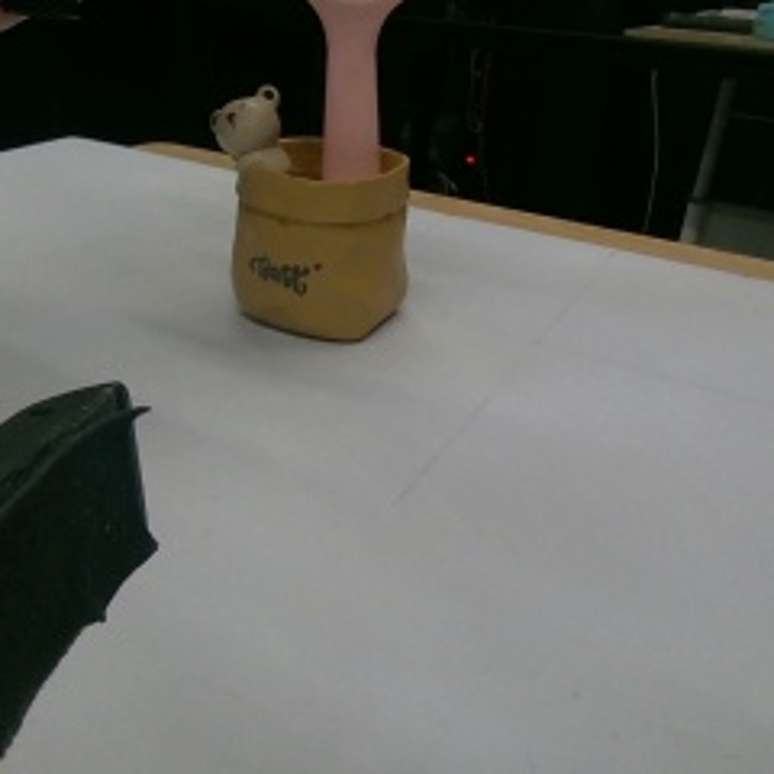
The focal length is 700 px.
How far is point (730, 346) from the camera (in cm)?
33.9
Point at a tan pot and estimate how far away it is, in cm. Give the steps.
Location: (317, 262)
Opposite edges: (237, 237), (401, 242)
Span in the image = √((401 − 237)² + (242 − 237)²) = 164 px
Actual span ≈ 7.5 cm
Depth = focal length × actual span ÷ span in the image = 700 × 7.5 ÷ 164 = 32.0 cm
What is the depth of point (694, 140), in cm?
154.9
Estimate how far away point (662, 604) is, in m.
0.20
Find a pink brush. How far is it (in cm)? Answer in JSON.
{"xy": [356, 127], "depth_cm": 30.7}
